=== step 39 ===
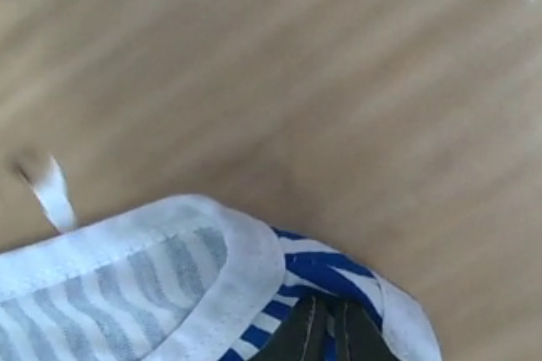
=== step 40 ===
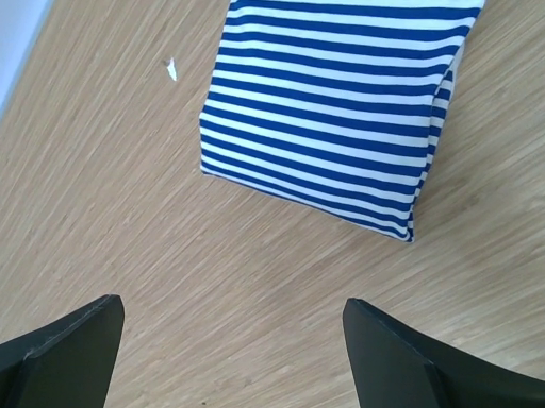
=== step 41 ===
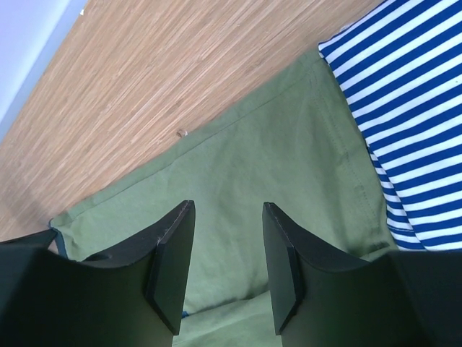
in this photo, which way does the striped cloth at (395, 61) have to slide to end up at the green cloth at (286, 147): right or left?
left
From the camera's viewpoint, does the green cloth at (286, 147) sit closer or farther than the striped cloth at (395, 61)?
farther
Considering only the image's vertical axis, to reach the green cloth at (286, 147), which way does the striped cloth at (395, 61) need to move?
down
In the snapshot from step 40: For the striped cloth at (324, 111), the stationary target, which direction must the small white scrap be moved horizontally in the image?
right
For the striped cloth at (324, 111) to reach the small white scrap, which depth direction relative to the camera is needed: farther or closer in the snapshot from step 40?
farther
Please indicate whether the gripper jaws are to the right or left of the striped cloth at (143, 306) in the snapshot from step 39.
right
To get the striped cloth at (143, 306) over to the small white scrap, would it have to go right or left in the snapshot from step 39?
left
